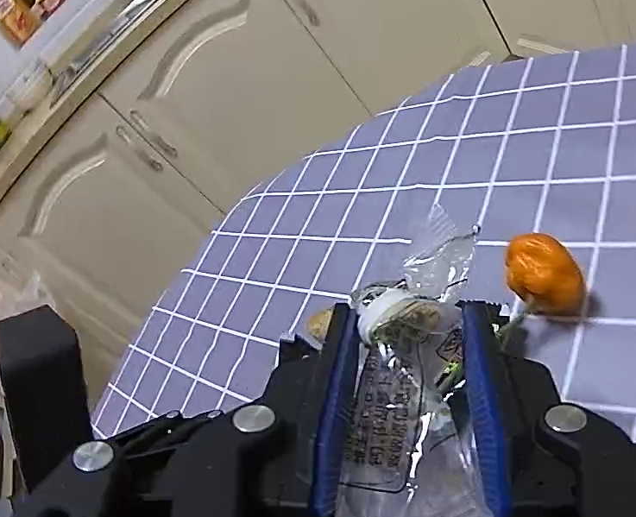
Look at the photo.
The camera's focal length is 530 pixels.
Could you estimate how much farther the point at <373, 419> is from the camera than the point at <544, 461>? In inches, please. Answer: 1.6
Could you estimate how much farther the point at <393, 13> is from the camera than the point at <583, 491>? In inches, please. Answer: 42.6
Say the depth of the point at <173, 84>. In inches, please. Answer: 41.5
How far away from the viewer does the point at <100, 139> sit? In inches, please. Answer: 41.5
Estimate the camera's range to the point at <98, 181>. In inches, please. Answer: 43.2
How distant is the point at <173, 84> from the point at <583, 491>? In inches, please. Answer: 44.2
What's the 3D distance the point at <98, 181> to the point at <373, 419>? In inches, please. Answer: 44.1
What's the 3D distance the point at <544, 461> to the point at <100, 139>? In inches, please. Answer: 44.8
